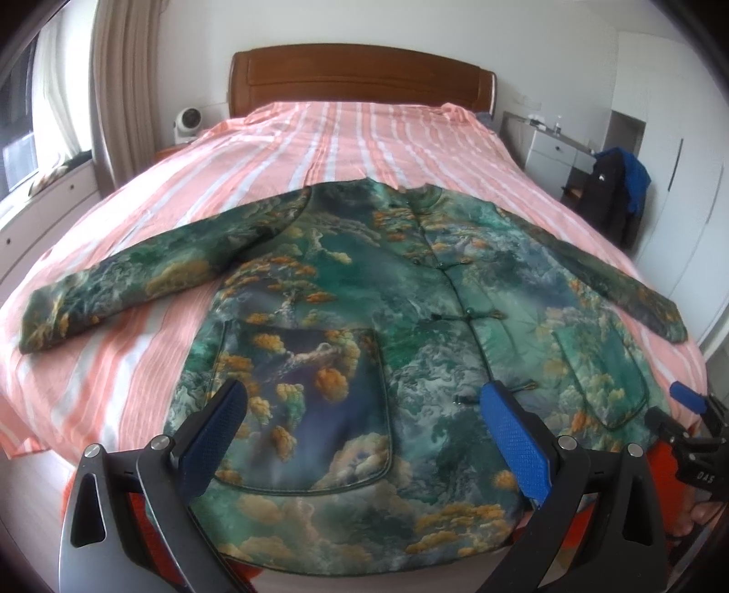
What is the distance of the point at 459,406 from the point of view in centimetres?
20.3

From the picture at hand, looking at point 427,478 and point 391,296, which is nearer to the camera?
point 427,478

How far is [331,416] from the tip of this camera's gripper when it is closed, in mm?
79

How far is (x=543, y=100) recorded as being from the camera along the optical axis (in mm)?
1399

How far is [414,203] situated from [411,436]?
1.434ft

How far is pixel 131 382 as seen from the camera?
205 mm

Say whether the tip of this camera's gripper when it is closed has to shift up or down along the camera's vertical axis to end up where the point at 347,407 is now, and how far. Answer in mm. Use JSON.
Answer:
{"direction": "down", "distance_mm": 42}

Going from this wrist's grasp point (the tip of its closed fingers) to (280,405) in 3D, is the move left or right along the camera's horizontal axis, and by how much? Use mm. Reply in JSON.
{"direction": "left", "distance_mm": 58}

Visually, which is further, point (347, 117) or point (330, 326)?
point (347, 117)

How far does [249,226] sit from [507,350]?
340 millimetres

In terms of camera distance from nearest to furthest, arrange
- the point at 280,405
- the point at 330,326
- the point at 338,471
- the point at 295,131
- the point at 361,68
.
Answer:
the point at 338,471, the point at 280,405, the point at 330,326, the point at 295,131, the point at 361,68

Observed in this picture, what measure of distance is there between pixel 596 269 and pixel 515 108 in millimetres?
1919

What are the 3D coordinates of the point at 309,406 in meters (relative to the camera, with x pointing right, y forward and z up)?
(-0.037, 0.194, -0.076)

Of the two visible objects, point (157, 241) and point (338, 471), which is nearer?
point (338, 471)

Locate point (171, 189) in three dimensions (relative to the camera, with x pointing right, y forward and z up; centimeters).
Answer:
(-46.6, 53.8, 27.7)

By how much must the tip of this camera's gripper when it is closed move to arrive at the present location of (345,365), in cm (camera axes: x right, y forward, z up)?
(-1.2, 9.1, -1.5)

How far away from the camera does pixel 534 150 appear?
1.35 meters

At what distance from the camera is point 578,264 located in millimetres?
384

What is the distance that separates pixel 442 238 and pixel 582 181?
1911 mm

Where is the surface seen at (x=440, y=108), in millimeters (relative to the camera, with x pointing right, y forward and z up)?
(509, 1424, 1226)

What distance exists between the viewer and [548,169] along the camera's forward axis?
1.41m

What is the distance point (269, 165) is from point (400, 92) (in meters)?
1.29

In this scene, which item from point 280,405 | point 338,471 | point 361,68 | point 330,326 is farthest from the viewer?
point 361,68

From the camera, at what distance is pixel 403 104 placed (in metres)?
1.45

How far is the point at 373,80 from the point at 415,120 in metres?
0.42

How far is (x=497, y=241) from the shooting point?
1.356 ft

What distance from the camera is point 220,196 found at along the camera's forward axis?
51.3cm
